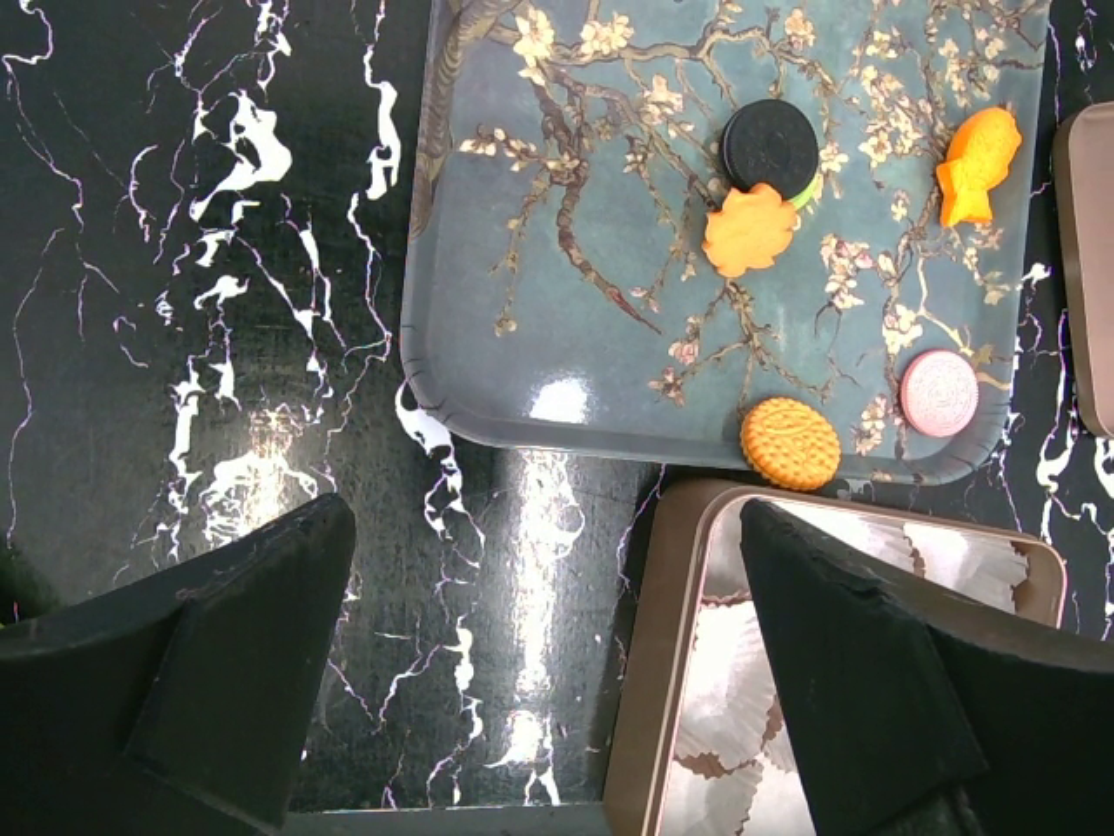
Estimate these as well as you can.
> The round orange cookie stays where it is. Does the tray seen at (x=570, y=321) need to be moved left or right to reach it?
right
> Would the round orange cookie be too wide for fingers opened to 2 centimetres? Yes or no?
yes
